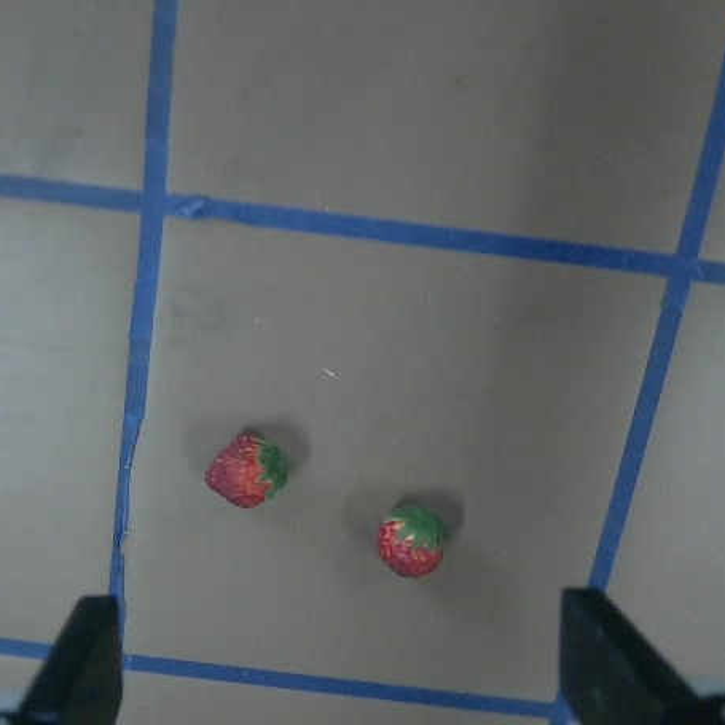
Give your best guess for how wide the strawberry near (247, 474) is.

approximately 3.1 cm

I want to know how far the strawberry near (247, 474) is from the camera.

approximately 32.7 cm

